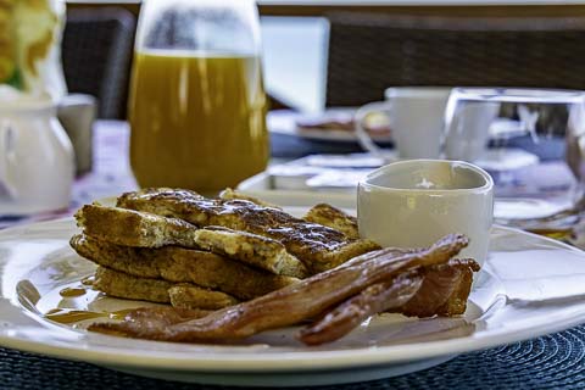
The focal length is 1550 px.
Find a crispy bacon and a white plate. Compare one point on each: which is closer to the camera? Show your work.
Crispy bacon: at (400, 300), depth ≈ 61.4 cm
White plate: at (315, 134), depth ≈ 122.0 cm
Depths: 61.4 < 122.0
Closer to the camera: crispy bacon
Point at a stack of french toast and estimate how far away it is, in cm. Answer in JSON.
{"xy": [210, 246], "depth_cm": 66.6}
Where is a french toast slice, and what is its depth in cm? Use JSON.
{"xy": [254, 222], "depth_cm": 70.1}
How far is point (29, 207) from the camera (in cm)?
95.7
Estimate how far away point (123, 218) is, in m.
0.68
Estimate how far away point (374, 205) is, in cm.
71.4
